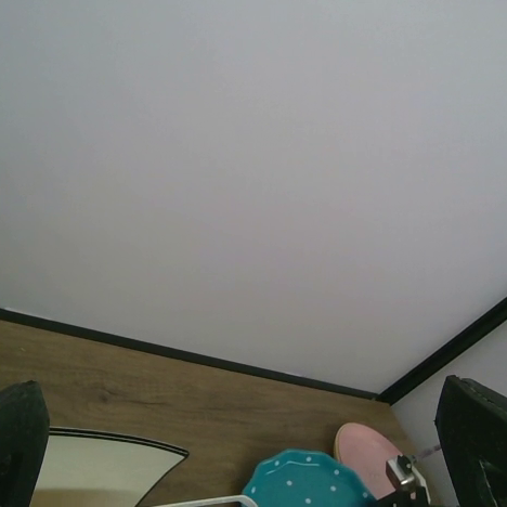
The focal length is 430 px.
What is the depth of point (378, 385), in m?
1.044
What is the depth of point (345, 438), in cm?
78.1
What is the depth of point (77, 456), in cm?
26.3
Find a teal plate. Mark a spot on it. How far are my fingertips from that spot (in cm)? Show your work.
Where the fingertips would meet: at (242, 405), depth: about 9.5 cm
Teal plate: at (303, 479), depth: about 61.3 cm
Ahead = object depth - fingertip depth = 61.3 - 9.5 = 51.8 cm
Right of the fingertips: about 9.3 cm
Down from the fingertips: about 29.8 cm
Total distance = sqrt(ahead^2 + right^2 + down^2) = sqrt(51.8^2 + 9.3^2 + 29.8^2) = 60.5 cm
